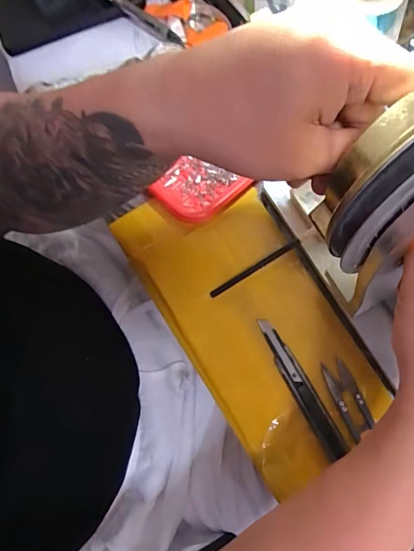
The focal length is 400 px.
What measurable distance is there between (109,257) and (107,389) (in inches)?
5.73

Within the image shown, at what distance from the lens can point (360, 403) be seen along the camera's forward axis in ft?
0.998

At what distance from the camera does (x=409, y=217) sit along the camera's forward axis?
0.589 feet

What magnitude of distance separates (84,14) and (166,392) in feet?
1.634

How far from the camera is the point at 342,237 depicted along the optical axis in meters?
0.206

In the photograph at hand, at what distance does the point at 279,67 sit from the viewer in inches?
7.40

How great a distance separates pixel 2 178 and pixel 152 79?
6.12 inches

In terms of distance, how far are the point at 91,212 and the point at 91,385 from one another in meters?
0.206

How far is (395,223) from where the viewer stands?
186 millimetres

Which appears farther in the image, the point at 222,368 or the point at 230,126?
the point at 222,368

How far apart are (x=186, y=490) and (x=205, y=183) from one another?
31.4 centimetres

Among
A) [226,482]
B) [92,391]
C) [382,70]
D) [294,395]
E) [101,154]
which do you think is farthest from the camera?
[92,391]

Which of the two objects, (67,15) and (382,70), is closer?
(382,70)

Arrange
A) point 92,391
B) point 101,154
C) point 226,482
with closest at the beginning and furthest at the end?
1. point 101,154
2. point 226,482
3. point 92,391

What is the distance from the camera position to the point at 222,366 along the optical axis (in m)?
0.340

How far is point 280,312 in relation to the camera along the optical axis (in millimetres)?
339

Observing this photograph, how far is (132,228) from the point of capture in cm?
41.0

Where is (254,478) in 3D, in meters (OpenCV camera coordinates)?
(0.049, 0.211, 0.387)

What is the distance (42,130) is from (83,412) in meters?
0.282

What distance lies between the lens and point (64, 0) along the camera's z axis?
23.00 inches

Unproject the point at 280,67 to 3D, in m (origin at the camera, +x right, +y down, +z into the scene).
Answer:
(0.034, -0.088, 0.188)

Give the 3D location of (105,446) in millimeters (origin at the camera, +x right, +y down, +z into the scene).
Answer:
(-106, 187, 430)

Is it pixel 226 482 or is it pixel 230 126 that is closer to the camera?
pixel 230 126
